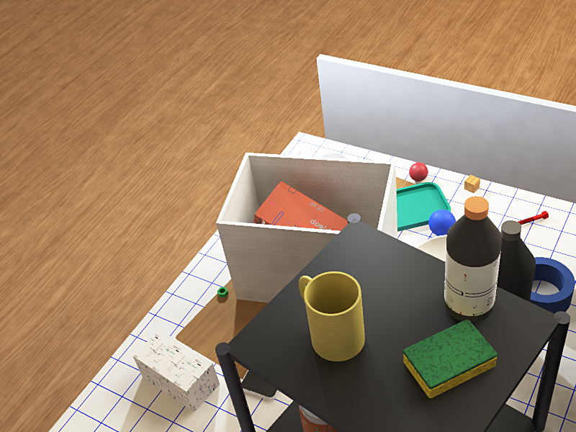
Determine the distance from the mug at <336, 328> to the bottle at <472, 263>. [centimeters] 19 cm.
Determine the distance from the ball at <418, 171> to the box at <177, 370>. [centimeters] 70 cm.
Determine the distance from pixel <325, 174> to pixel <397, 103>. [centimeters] 46 cm.
